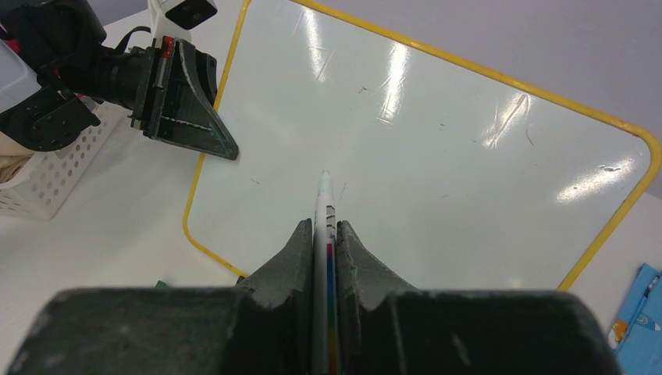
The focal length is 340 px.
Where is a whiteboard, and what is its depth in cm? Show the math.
Position in the image: (488, 172)
Edges: (220, 114), (591, 255)
Span in pixels = sqrt((591 - 220)**2 + (255 - 114)**2) = 397 px
Actual span ~ 34.0 cm
Distance from the camera = focal length * actual span / span in pixels = 340 * 34.0 / 397 = 29.1 cm
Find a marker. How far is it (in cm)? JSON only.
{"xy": [325, 318], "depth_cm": 10.1}
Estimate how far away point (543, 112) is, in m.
0.248
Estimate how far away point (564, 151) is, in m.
0.249
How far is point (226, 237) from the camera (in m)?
0.357
